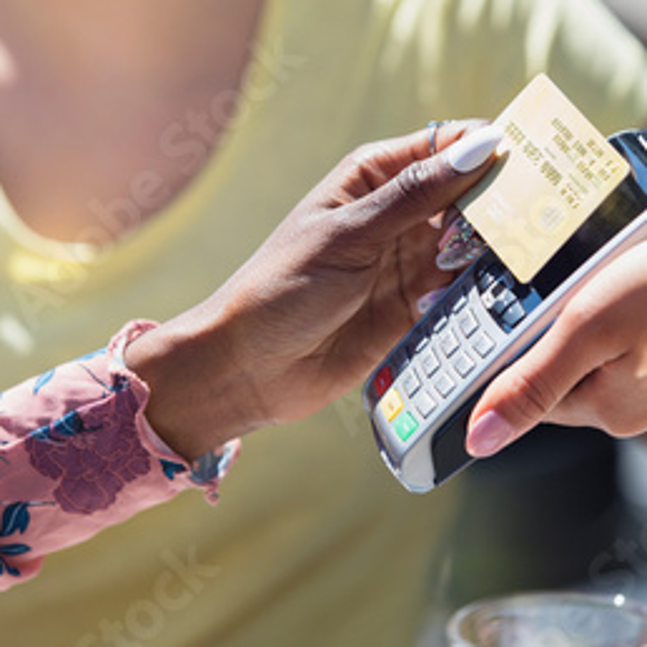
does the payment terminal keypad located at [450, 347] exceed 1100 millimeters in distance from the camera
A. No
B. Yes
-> A
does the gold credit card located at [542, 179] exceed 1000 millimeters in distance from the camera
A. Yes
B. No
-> B
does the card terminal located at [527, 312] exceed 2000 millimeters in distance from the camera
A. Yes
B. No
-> B
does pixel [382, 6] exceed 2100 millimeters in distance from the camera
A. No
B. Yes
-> A
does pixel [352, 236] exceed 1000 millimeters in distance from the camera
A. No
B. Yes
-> A
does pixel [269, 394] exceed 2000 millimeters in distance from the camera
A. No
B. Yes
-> A
